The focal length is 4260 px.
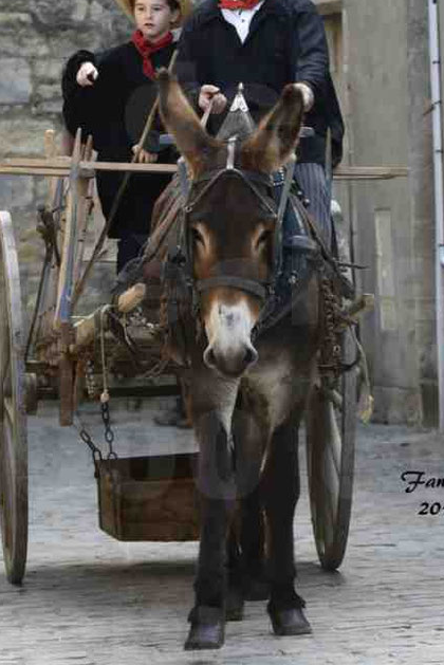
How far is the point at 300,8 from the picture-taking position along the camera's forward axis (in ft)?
46.5

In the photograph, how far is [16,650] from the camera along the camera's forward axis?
13011mm

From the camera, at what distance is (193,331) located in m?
13.1

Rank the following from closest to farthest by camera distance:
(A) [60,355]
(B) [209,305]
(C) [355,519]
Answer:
(B) [209,305]
(A) [60,355]
(C) [355,519]

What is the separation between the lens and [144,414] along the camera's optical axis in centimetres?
2796

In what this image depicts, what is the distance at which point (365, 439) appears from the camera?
976 inches

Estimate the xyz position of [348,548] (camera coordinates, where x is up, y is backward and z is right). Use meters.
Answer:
(-0.86, -17.08, 0.51)

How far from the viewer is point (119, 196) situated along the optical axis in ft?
49.8

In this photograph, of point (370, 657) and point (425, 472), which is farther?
point (425, 472)

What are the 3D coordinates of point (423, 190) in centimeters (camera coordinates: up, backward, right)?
(83, -2501, 118)

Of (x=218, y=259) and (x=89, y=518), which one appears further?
(x=89, y=518)

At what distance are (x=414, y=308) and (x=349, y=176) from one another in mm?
9875

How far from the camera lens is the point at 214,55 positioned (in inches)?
555

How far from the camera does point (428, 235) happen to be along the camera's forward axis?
25.0 meters

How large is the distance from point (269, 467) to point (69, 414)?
1477 millimetres

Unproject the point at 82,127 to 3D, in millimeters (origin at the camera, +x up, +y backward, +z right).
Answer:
(753, -15641, -510)

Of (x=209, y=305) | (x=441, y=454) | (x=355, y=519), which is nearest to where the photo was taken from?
(x=209, y=305)

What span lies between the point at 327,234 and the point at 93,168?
3.57 ft

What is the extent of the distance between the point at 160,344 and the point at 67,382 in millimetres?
731

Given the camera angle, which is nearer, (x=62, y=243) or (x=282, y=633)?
(x=282, y=633)

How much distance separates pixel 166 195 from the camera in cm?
1402

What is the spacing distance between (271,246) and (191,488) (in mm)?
2147

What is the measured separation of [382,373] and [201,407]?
13.0 m
